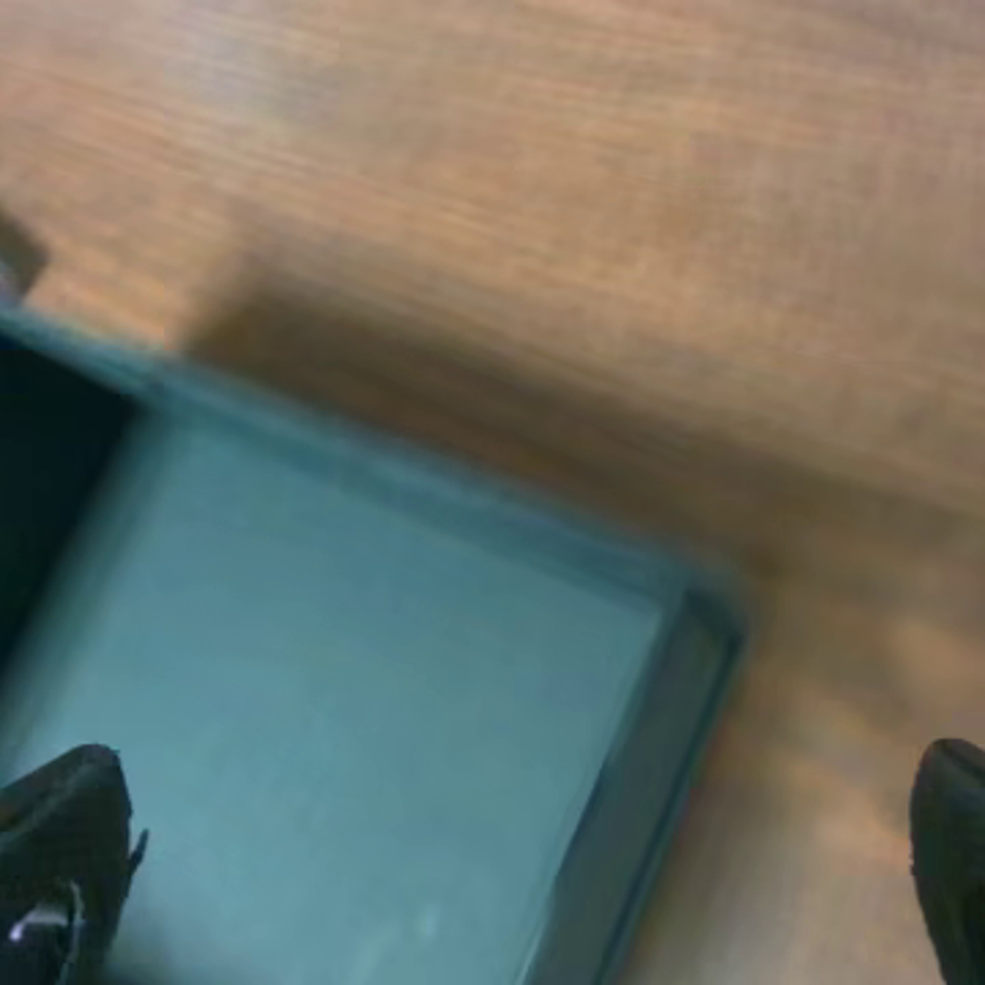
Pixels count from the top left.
What's the sideways correction so the jaws line up with the dark container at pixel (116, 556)?
[A] 4.6 inches to the right
[B] 4.6 inches to the left
B
How far must you still advance to be level with the dark container?
[A] 11.4 inches
[B] 6.2 inches
B
